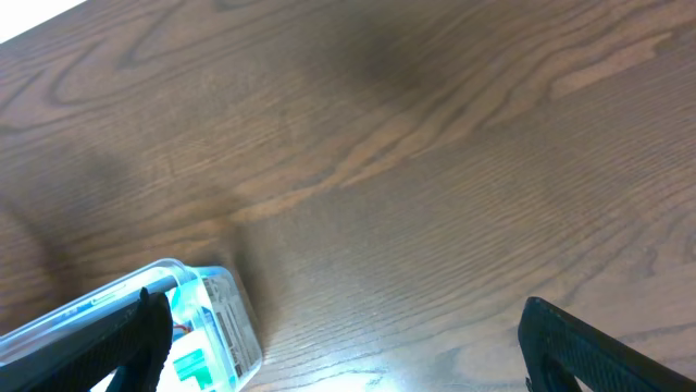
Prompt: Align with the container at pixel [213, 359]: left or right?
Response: left

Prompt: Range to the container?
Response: 29.2 cm

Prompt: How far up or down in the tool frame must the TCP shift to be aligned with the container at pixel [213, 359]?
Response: down: 17.5 cm

